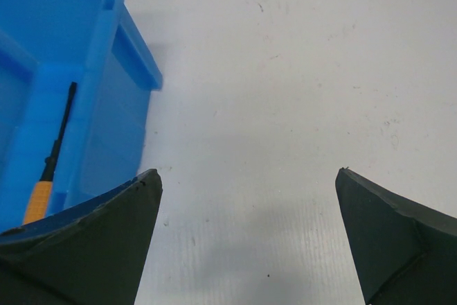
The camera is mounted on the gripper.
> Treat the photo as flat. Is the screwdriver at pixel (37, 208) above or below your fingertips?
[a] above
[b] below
[b]
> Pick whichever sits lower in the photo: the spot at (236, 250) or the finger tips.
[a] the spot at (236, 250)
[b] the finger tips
[a]
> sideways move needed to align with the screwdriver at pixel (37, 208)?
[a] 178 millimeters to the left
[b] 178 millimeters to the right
[a]
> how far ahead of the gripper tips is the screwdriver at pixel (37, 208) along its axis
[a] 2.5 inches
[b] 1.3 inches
[b]
